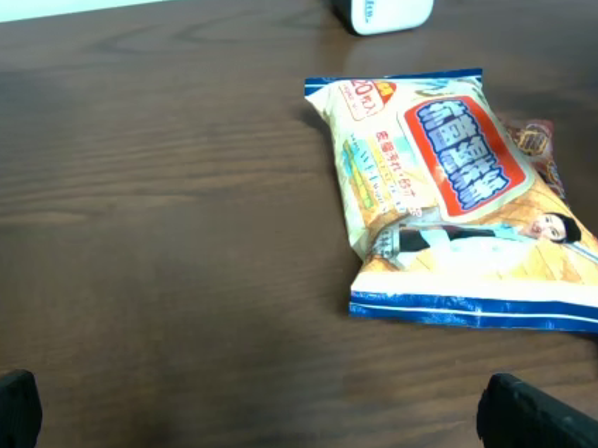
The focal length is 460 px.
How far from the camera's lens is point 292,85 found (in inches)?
16.11

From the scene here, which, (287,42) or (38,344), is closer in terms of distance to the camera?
(38,344)

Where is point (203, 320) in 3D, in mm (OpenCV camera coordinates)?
(-52, 53, 245)

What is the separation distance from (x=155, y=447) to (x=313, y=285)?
0.387ft

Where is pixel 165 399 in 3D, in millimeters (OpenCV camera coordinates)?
(-65, 85, 215)

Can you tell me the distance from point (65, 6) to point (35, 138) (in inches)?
9.75

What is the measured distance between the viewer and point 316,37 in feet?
1.551

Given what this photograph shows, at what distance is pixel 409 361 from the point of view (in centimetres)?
23.5

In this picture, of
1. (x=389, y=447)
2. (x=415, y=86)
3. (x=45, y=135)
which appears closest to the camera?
(x=389, y=447)

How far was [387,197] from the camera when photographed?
270 millimetres

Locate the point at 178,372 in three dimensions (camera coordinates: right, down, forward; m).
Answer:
(-0.061, 0.075, 0.224)

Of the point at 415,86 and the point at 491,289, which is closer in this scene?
the point at 491,289

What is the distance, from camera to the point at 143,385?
0.219m

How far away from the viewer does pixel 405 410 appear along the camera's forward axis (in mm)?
218

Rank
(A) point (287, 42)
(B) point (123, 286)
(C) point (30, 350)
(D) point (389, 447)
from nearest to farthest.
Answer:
(D) point (389, 447), (C) point (30, 350), (B) point (123, 286), (A) point (287, 42)

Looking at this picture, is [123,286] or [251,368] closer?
[251,368]

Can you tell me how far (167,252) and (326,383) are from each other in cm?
12.3

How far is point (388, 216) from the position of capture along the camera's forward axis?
26.1 centimetres

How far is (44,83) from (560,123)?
442 mm

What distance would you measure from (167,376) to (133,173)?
16.1 centimetres

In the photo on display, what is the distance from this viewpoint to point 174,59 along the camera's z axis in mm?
437

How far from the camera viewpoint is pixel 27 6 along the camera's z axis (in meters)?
0.492

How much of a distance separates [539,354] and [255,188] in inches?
7.60
